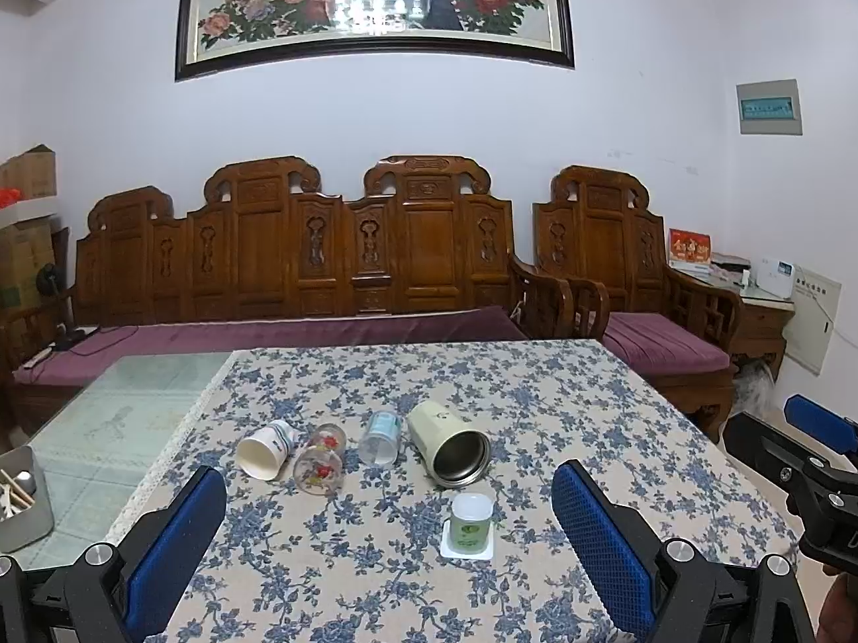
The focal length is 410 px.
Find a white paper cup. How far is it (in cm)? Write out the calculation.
Position in the image: (263, 450)
Endpoints: (247, 436), (285, 459)
Size in the image = √((285 − 247)² + (459 − 436)²) = 44 px
Physical size ≈ 6.4 cm
Distance = focal length × physical size ÷ size in the image = 410 × 6.4 ÷ 44 = 59.6 cm
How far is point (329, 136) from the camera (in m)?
1.53
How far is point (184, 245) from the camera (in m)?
1.62
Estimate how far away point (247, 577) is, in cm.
39.6
